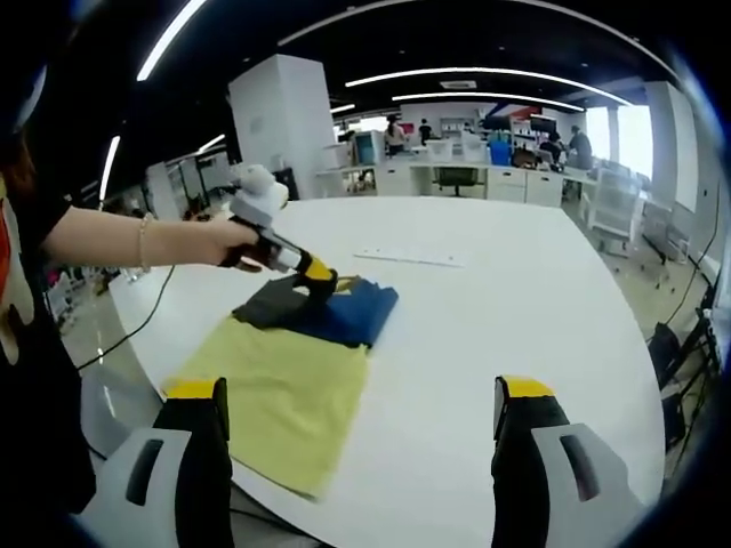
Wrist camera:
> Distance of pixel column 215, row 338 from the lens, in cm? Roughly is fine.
~43 centimeters.
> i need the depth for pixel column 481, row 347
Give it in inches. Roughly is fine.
~13 inches.
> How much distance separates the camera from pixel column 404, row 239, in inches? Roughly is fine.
~28 inches.
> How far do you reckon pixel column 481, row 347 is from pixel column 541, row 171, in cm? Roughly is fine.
~224 centimeters.
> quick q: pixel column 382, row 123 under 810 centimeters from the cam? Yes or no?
Yes.
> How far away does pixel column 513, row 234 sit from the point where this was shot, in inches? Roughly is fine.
~25 inches.
